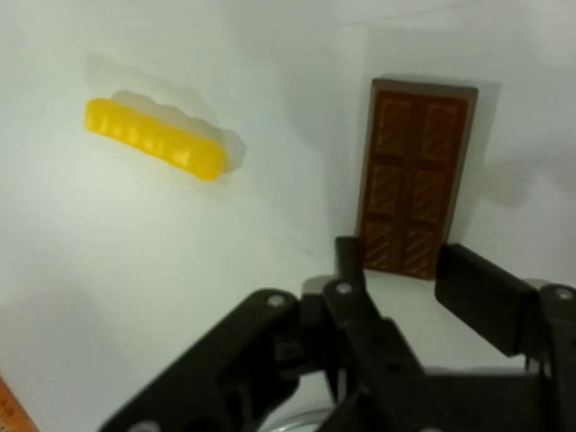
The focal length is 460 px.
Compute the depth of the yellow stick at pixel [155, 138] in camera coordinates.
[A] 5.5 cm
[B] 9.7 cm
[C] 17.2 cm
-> [C] 17.2 cm
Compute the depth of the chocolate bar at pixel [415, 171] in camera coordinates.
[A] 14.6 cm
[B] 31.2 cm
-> [A] 14.6 cm
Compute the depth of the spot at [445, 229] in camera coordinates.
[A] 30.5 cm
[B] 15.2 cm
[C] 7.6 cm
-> [B] 15.2 cm
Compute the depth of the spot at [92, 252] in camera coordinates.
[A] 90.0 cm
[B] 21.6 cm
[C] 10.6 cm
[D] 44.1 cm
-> [B] 21.6 cm
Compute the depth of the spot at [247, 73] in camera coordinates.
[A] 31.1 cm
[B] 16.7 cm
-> [B] 16.7 cm
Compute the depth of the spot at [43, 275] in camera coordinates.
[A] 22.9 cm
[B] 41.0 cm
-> [A] 22.9 cm
